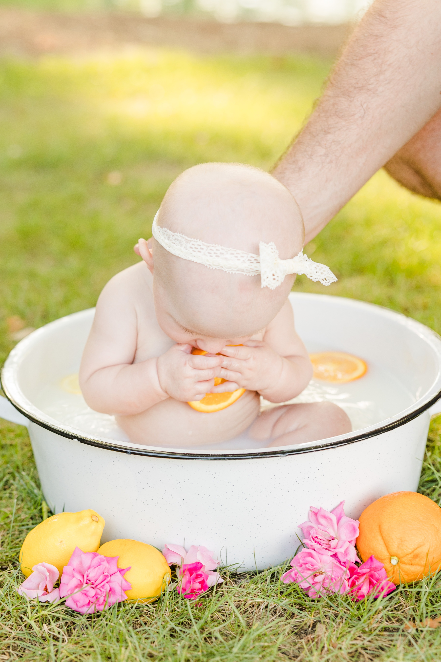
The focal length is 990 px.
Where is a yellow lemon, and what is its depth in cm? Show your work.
Pixel: (61, 539)
Edge pixels: (20, 559), (102, 519)
Span in pixels = sqrt((102 - 20)^2 + (559 - 519)^2) = 91 px
Real span ≈ 8.2 cm
Distance = focal length * real span / span in pixels = 990 * 8.2 / 91 = 89.2 cm
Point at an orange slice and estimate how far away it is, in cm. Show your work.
Pixel: (215, 397)
Edge pixels: (194, 347), (221, 408)
Span in pixels = sqrt((221 - 194)^2 + (408 - 347)^2) = 67 px
Real span ≈ 6.5 cm
Distance = focal length * real span / span in pixels = 990 * 6.5 / 67 = 96.0 cm
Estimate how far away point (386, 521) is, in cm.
87.5
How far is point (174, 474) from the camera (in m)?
0.860
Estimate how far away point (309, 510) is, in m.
0.890
